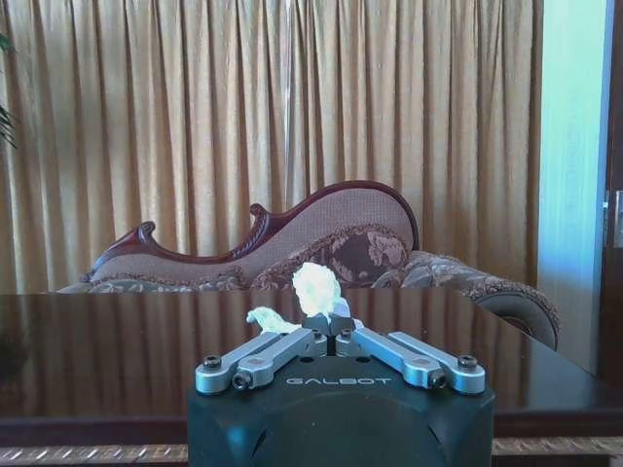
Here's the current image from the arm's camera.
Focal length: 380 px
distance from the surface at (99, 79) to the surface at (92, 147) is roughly 1.4 feet
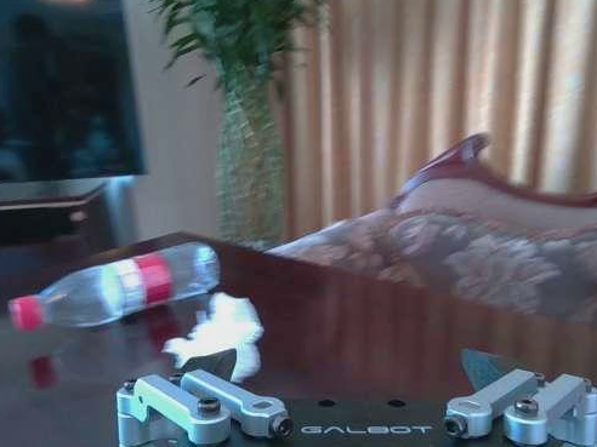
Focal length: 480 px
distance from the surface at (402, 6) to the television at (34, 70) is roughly 5.6 feet
